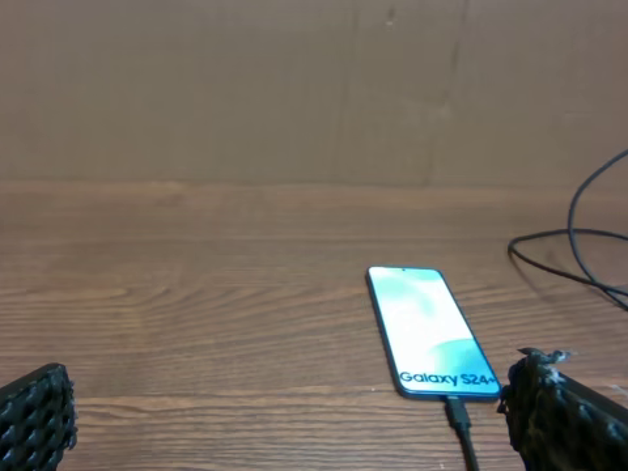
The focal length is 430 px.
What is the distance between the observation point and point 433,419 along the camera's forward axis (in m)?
0.297

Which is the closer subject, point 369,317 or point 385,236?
point 369,317

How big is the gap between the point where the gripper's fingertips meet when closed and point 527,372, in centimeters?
5.4

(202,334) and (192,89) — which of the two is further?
(192,89)

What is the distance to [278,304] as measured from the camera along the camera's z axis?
15.20 inches

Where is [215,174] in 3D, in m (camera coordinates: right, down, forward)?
(-0.144, -0.088, 0.608)

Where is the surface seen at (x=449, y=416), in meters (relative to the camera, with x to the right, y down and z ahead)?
(0.092, 0.125, 0.299)

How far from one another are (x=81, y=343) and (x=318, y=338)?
0.188 metres

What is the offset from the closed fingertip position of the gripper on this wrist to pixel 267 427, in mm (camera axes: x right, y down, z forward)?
(-22, 91, 180)

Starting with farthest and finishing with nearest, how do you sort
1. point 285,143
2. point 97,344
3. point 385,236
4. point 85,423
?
point 285,143 > point 385,236 > point 97,344 > point 85,423

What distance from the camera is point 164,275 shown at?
404 millimetres

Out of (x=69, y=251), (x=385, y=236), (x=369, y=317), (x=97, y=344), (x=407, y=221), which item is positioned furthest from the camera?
(x=407, y=221)

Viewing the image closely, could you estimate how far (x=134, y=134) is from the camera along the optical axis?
559mm

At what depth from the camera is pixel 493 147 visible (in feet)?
2.185

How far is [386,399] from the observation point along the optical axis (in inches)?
12.11

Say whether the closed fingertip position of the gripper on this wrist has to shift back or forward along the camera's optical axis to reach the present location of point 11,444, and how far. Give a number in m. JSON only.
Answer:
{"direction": "back", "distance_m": 0.027}

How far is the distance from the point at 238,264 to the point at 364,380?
0.588ft

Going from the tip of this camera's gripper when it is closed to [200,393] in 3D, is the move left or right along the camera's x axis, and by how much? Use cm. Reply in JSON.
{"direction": "left", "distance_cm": 7.0}

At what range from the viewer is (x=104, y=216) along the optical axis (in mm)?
493

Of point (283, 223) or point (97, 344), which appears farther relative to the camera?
point (283, 223)

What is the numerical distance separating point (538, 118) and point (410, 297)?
1.382ft

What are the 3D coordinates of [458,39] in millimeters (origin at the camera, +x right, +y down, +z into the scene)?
(191, -260, 581)

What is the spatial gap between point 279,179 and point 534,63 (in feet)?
1.281

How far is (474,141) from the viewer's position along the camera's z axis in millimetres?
656

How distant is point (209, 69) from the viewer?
0.540 m

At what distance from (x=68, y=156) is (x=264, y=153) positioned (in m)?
0.271

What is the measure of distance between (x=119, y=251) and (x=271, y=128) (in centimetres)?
27.2
